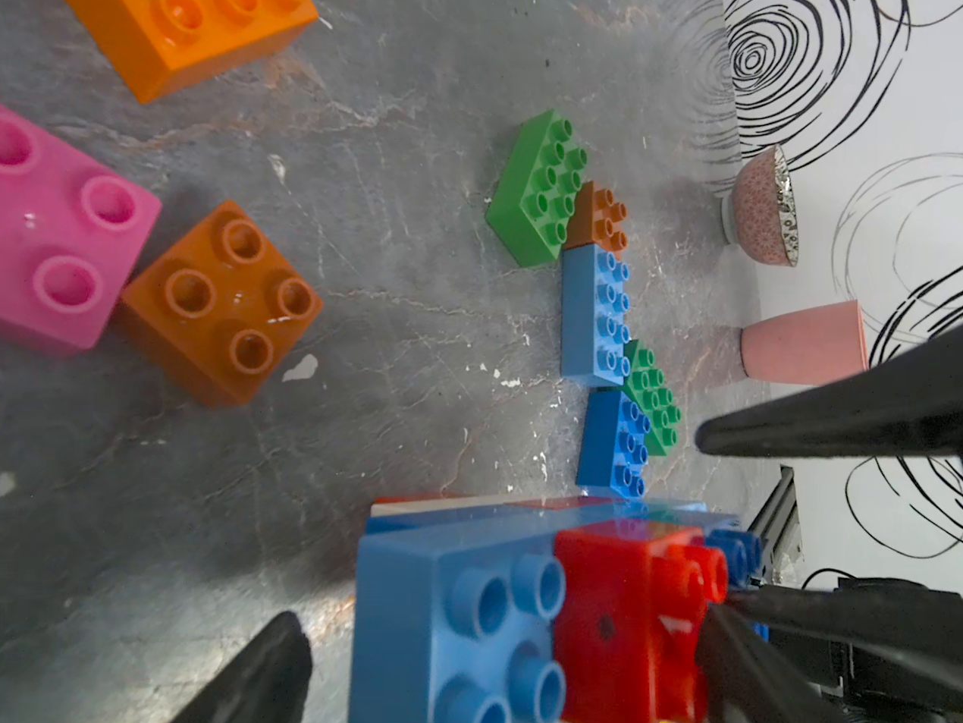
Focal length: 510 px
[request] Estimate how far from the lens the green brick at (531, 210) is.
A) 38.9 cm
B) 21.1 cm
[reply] B
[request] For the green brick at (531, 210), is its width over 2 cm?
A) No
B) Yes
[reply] B
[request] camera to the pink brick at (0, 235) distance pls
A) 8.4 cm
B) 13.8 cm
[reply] A
